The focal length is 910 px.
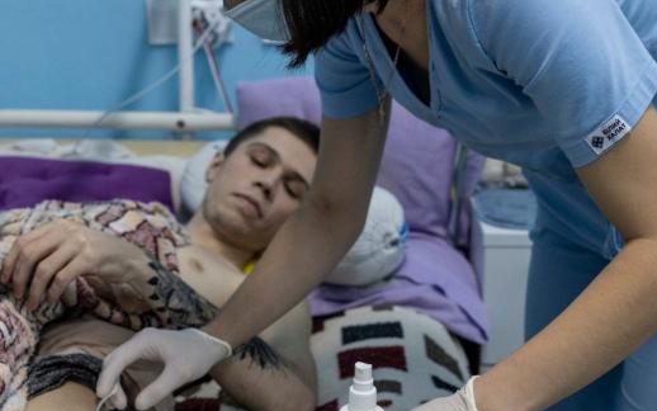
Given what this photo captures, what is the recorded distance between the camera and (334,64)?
1.21 metres

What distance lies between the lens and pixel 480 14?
0.89 metres

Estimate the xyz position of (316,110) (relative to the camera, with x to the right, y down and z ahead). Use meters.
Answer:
(-0.03, -0.23, 2.16)

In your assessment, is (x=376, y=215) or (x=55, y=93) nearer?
(x=376, y=215)

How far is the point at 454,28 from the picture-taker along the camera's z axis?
0.94m

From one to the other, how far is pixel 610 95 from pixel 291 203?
0.97 meters

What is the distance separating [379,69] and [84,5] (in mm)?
1435

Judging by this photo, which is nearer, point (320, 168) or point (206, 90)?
point (320, 168)

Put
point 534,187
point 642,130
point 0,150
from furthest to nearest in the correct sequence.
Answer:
point 0,150
point 534,187
point 642,130

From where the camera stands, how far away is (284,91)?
2.16 m

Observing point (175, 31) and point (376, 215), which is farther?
point (175, 31)

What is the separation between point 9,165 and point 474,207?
3.58 ft

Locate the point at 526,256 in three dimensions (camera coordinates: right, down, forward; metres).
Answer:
(0.43, 0.11, 1.98)

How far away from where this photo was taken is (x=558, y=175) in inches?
44.1

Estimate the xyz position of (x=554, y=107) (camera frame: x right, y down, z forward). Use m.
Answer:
(0.22, -0.09, 0.86)

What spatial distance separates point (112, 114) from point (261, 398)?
43.0 inches

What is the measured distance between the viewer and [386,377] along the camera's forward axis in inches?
59.8

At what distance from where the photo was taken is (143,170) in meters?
2.09

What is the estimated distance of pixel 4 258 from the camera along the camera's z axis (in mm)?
1286

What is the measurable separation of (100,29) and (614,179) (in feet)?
5.81

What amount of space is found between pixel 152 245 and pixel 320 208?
384 mm

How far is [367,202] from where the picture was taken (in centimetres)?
134

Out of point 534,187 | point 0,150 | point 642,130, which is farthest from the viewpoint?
point 0,150
